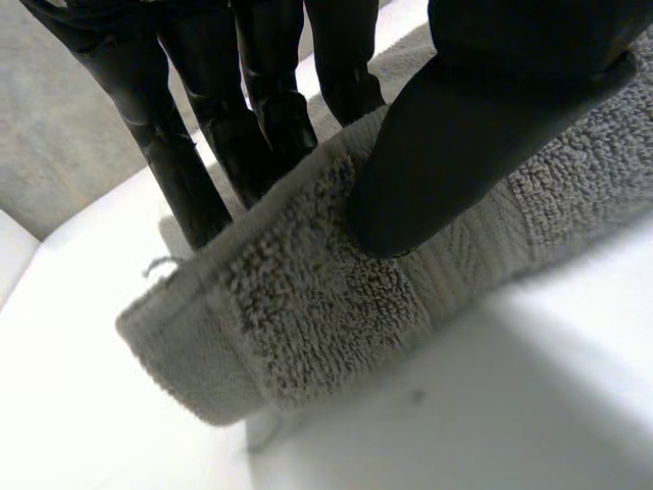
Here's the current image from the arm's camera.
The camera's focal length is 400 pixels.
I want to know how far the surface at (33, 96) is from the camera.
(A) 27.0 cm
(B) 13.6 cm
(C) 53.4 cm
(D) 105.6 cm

C

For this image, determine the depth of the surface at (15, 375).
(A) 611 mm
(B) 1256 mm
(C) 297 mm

C

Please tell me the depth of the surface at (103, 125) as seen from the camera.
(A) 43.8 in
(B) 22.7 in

B

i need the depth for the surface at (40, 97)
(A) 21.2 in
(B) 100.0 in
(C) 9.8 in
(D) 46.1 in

A

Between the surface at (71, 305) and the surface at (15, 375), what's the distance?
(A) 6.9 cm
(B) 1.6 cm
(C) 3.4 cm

A

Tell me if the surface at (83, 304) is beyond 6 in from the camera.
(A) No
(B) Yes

B

